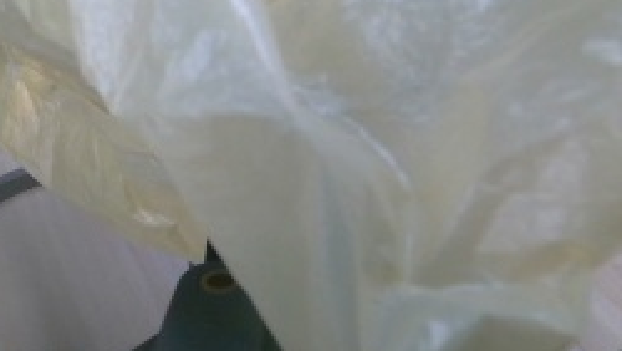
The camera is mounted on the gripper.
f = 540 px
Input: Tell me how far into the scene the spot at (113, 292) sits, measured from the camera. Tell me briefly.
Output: I'd estimate 328 millimeters.
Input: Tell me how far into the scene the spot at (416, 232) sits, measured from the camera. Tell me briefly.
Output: It's about 72 millimeters away.
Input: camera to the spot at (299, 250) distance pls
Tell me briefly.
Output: I'd estimate 72 millimeters.
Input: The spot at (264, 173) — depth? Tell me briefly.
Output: 72 millimeters.
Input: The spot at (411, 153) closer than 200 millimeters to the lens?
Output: yes
